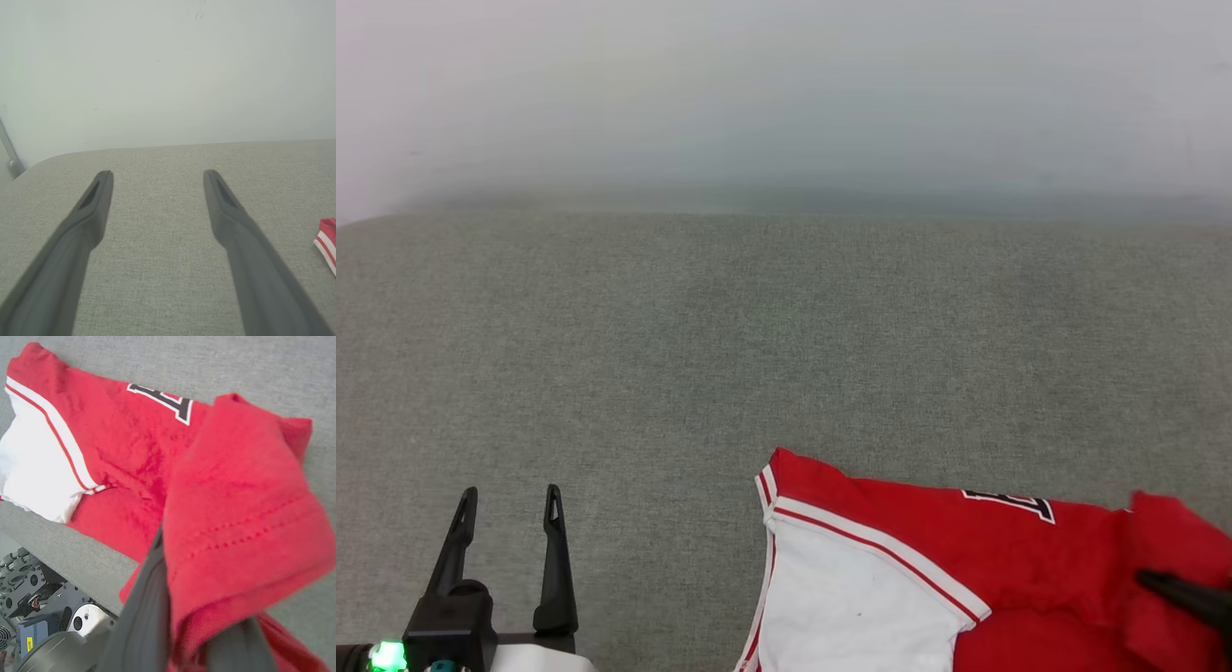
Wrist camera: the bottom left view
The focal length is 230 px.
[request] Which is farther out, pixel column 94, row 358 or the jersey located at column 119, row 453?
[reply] pixel column 94, row 358
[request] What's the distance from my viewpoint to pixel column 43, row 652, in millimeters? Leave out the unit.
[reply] 372
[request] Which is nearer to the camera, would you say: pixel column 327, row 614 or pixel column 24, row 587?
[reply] pixel column 327, row 614
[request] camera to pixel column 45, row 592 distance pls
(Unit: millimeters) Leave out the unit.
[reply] 574
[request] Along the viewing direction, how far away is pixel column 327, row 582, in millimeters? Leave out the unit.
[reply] 131
